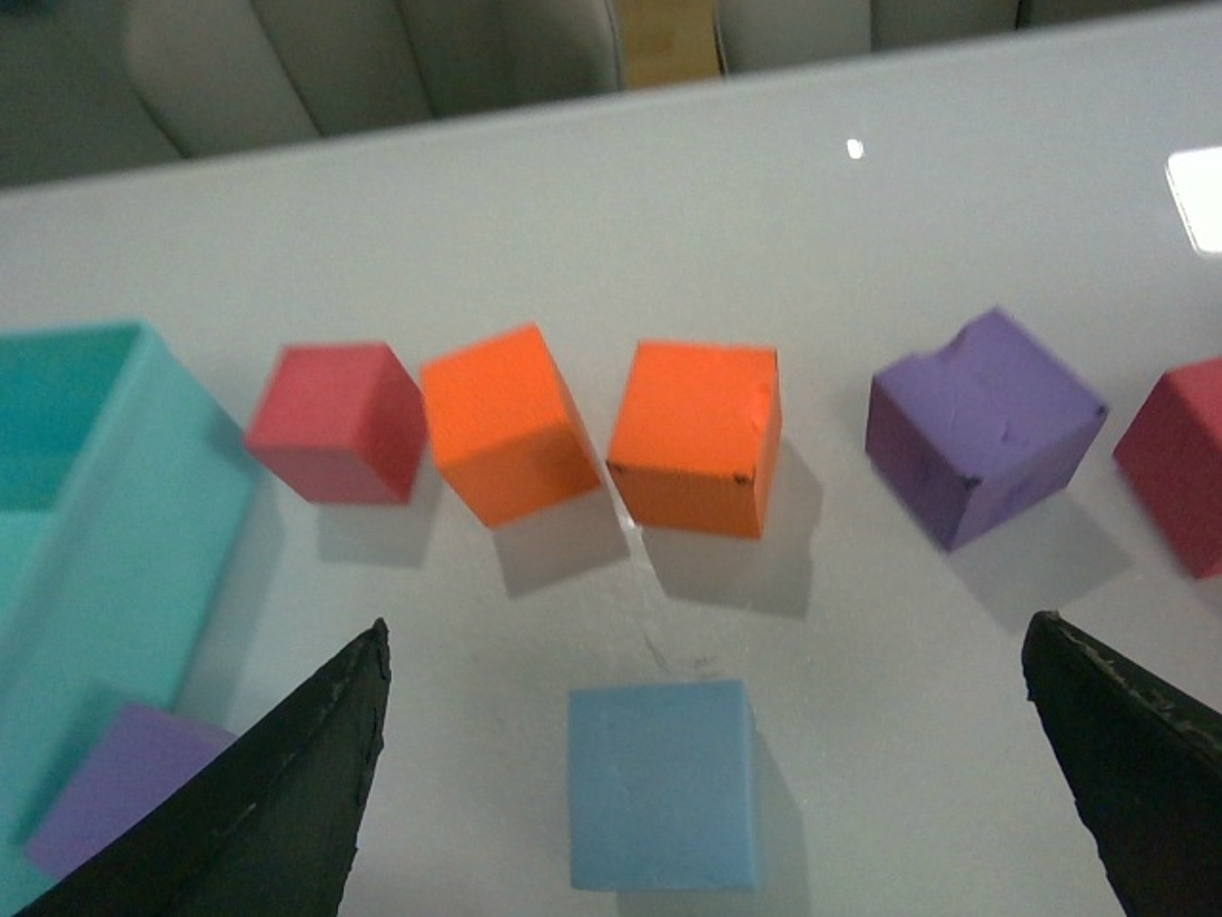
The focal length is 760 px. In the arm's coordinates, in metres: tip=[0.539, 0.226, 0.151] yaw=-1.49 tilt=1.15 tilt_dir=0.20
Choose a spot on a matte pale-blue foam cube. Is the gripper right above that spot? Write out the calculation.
Matte pale-blue foam cube: pixel (659, 753)
Going straight down, the gripper lands at: (786, 868)
Error right in the image ≈ -0.032 m
Error up in the image ≈ 0.026 m
Image right, in the arm's axes = (cos(yaw), sin(yaw)) = (cos(-1.49), sin(-1.49)) = (0.081, -0.997)
Image up, in the arm's axes = (-sin(yaw), cos(yaw)) = (0.997, 0.081)
Move = error right × image right + error up × image up = -0.032 × (0.081, -0.997) + 0.026 × (0.997, 0.081) = (0.023, 0.034) m
Goal = tip + move = (0.539, 0.226) + (0.023, 0.034) = (0.562, 0.260) m
Distance to move = √(0.023² + 0.034²) = 0.041 m
Lined up (within 0.02 m)? 0.041 ≥ 0.02, so no
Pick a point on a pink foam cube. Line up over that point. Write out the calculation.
Pink foam cube: pixel (337, 430)
Going straight down, the gripper lands at: (786, 868)
Error right in the image ≈ -0.175 m
Error up in the image ≈ 0.172 m
Image right, in the arm's axes = (cos(yaw), sin(yaw)) = (cos(-1.49), sin(-1.49)) = (0.081, -0.997)
Image up, in the arm's axes = (-sin(yaw), cos(yaw)) = (0.997, 0.081)
Move = error right × image right + error up × image up = -0.175 × (0.081, -0.997) + 0.172 × (0.997, 0.081) = (0.157, 0.188) m
Goal = tip + move = (0.539, 0.226) + (0.157, 0.188) = (0.696, 0.414) m
Distance to move = √(0.157² + 0.188²) = 0.245 m
Lined up before the move (within 0.02 m)? 0.245 ≥ 0.02, so no
